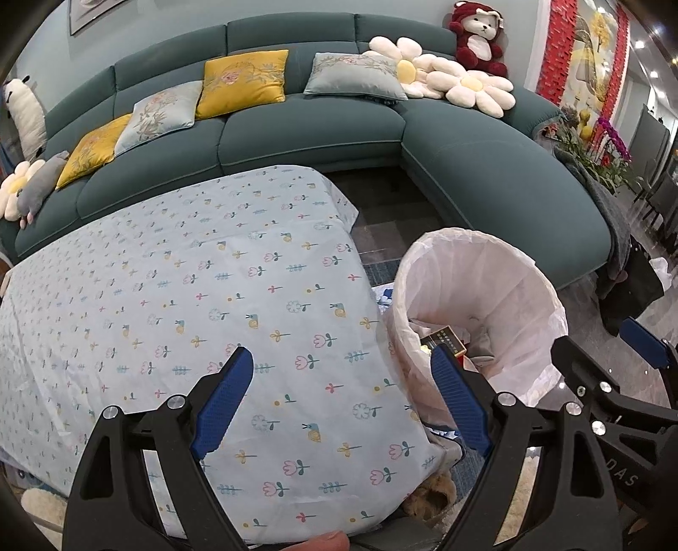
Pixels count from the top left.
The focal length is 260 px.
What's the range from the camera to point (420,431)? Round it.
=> 21 centimetres
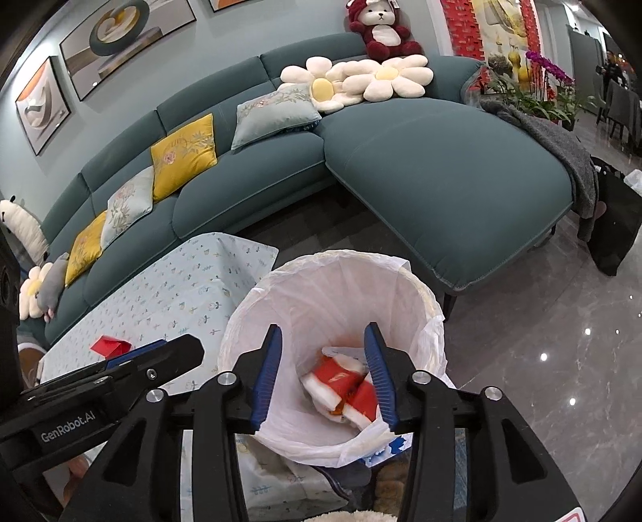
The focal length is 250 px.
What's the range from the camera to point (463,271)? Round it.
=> 41 centimetres
